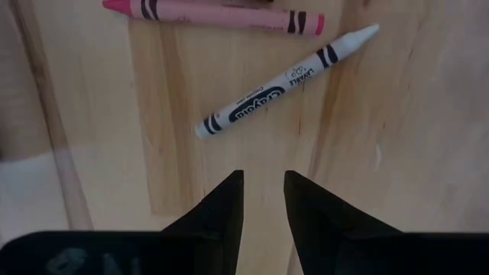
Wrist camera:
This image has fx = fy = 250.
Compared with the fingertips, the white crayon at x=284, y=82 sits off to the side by 0.7 cm right.
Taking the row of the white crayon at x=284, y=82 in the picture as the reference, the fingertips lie below it.
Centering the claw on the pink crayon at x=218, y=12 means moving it 2.2 cm left and 7.0 cm up.
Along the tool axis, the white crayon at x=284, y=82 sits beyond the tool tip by 1.7 cm.
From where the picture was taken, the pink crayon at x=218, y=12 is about 10.3 cm away.
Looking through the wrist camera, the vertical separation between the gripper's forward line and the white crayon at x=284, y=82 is 4.1 cm up.
